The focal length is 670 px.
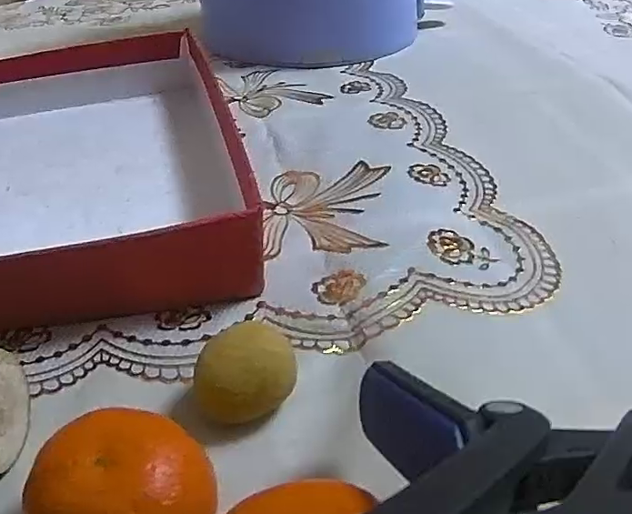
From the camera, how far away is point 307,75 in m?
0.39

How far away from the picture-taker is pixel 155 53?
0.35m

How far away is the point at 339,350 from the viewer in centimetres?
20.7

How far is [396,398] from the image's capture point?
0.399 ft

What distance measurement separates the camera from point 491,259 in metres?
0.24

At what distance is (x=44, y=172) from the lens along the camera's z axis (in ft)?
0.97

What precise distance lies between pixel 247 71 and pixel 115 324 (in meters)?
0.23

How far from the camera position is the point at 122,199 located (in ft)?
0.91

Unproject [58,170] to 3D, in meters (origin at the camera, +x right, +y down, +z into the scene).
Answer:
(-0.119, -0.040, 0.298)

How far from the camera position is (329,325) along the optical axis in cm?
21.6

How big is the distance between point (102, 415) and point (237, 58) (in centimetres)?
31.8

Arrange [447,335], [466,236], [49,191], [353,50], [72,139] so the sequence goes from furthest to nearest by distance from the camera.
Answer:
[353,50]
[72,139]
[49,191]
[466,236]
[447,335]

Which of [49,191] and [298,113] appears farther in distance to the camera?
[298,113]

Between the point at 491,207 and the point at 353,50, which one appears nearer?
the point at 491,207

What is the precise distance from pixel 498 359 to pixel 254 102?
0.21 m

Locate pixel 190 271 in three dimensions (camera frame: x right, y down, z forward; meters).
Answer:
(-0.039, 0.005, 0.212)

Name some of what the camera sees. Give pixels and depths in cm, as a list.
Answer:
- yellow-brown round fruit (244,371): 17.5 cm
